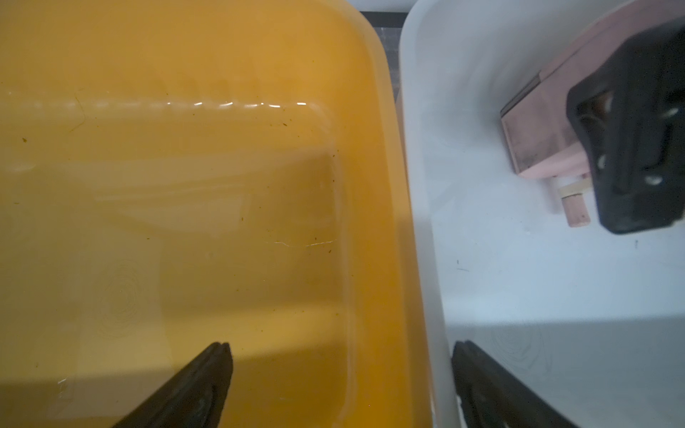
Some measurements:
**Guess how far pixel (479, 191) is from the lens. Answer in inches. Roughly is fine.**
7 in.

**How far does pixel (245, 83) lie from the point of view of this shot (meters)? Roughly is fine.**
0.16 m.

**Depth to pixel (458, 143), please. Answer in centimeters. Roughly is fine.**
19 cm.

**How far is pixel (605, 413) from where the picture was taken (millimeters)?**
153 mm.

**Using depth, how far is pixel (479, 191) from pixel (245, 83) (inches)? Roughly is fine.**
7 in.

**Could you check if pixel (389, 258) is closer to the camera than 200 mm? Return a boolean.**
True

